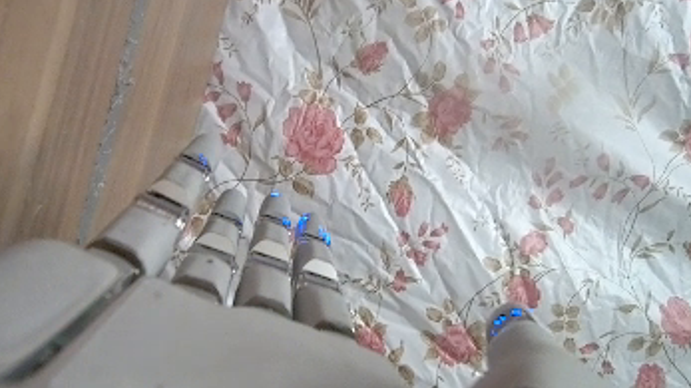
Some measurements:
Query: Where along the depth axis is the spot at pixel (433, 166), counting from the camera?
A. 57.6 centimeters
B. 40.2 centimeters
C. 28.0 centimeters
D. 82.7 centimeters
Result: A
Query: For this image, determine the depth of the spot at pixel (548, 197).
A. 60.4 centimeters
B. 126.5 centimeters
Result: A
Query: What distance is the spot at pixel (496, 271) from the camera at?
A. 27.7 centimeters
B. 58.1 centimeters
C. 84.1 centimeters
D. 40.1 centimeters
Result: B
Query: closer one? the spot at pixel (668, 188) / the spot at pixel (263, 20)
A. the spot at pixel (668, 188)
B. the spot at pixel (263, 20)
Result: B
